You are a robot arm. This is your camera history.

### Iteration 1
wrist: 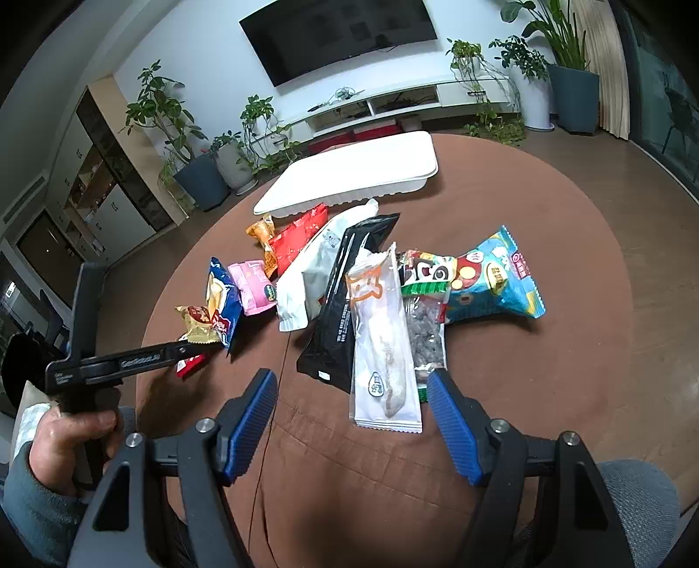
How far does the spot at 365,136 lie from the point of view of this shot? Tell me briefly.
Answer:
It's 70.8 in away.

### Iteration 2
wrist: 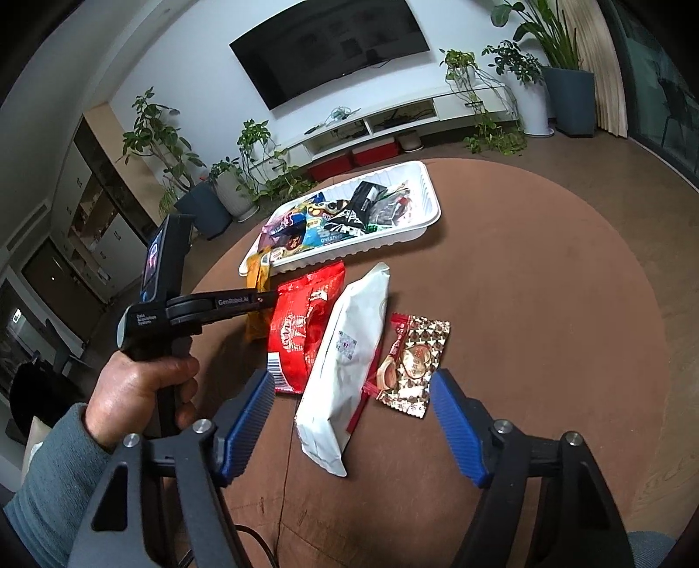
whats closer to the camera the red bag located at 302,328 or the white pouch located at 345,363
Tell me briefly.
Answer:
Looks like the white pouch.
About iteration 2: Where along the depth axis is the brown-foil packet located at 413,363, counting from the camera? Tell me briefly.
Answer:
Roughly 7.2 in.
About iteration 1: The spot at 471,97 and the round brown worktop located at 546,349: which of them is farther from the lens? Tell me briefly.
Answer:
The spot at 471,97, by depth.
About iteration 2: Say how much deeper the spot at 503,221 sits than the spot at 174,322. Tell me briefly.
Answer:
The gap is 3.5 in.
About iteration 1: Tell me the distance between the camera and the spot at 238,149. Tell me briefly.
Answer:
The camera is 73.6 in from the spot at 238,149.
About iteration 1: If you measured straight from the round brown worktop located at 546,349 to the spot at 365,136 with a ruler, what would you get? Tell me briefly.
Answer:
Approximately 83.2 in.
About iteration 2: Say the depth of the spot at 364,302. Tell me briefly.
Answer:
Roughly 8.2 in.
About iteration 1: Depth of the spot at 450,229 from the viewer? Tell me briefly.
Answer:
The depth is 9.9 in.
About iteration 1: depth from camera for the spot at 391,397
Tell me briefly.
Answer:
It's roughly 5.7 in from the lens.
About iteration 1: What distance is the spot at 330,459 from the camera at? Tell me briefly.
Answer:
Around 6.0 in.
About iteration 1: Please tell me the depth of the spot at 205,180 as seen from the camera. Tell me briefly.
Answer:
Somewhere near 79.4 in.
